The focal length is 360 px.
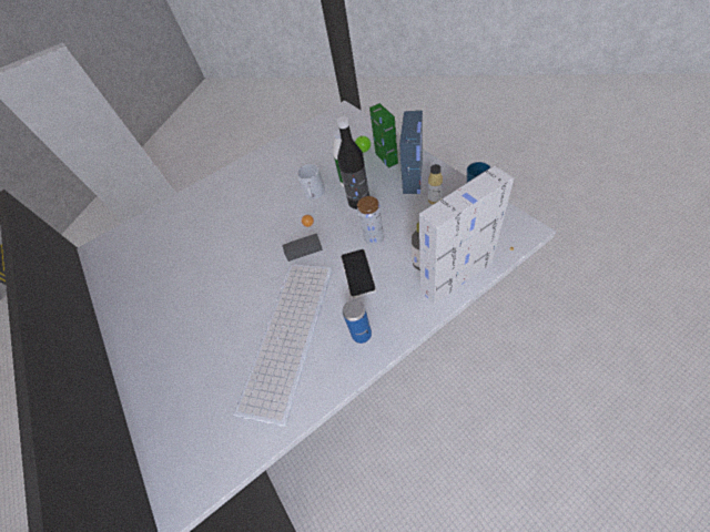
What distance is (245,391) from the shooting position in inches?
33.82

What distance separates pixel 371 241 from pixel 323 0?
1.926 m

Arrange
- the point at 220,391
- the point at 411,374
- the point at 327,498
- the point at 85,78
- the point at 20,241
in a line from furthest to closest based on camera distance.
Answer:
the point at 85,78, the point at 411,374, the point at 327,498, the point at 20,241, the point at 220,391

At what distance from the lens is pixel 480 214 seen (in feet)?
2.480

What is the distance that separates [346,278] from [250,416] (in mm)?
421

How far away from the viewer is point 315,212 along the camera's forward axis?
1197 mm

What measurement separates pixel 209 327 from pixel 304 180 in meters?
0.537

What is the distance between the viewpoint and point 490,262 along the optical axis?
0.967 metres

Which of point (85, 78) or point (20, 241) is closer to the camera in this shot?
point (20, 241)

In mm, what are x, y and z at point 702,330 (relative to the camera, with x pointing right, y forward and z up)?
(1632, 1690, -305)

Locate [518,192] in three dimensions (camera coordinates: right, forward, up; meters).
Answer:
(1.073, 2.361, 0.484)

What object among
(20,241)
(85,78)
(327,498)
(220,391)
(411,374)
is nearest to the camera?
(220,391)

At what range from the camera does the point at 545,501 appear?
4.648 ft

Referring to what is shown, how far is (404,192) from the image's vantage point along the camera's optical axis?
3.851ft

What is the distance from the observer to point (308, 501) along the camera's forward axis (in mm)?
1542

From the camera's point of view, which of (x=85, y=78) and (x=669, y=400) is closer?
(x=669, y=400)

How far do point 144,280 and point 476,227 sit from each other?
100.3cm

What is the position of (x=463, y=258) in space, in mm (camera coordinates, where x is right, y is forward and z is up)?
(255, 850, 17)

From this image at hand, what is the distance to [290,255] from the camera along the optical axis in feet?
3.519

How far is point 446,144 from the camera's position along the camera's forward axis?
2.750 meters

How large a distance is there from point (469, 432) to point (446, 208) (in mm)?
1270

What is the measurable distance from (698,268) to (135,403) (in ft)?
8.348
